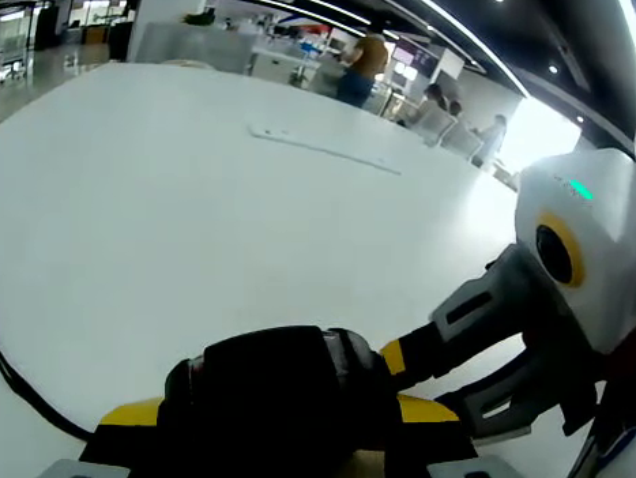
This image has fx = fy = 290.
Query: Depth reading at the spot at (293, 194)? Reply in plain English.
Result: Somewhere near 31.9 cm.
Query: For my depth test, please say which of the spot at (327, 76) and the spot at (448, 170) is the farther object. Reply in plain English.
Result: My answer is the spot at (327, 76).
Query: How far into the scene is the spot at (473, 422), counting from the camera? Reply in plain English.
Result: Approximately 10.1 cm.
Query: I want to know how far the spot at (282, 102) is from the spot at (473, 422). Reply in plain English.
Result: About 72.2 cm, straight-line.
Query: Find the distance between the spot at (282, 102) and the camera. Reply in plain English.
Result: 66.3 cm, roughly.
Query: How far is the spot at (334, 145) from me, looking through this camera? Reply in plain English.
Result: Roughly 52.1 cm.
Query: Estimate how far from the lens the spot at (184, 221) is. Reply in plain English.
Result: It's 22.0 cm away.
